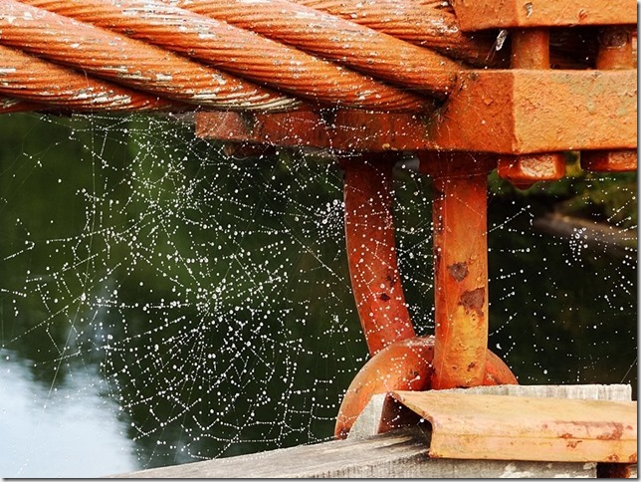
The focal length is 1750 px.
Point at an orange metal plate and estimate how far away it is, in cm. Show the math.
Pixel: (465, 118)
Endpoints: (196, 132), (635, 106)
Size in pixels = √((635 - 196)² + (132 - 106)²) = 440 px
Actual size ≈ 19.9 cm
Distance from the camera = focal length · actual size / size in pixels = 1750 · 19.9 / 440 = 79.1 cm
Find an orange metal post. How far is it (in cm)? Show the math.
Pixel: (460, 265)
Endpoints: (458, 153), (460, 386)
Size in pixels = √((460 - 458)² + (386 - 153)²) = 233 px
Actual size ≈ 11.6 cm
Distance from the camera = focal length · actual size / size in pixels = 1750 · 11.6 / 233 = 87.1 cm
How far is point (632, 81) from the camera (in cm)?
79.4
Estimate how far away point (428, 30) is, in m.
0.781
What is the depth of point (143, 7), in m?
0.712
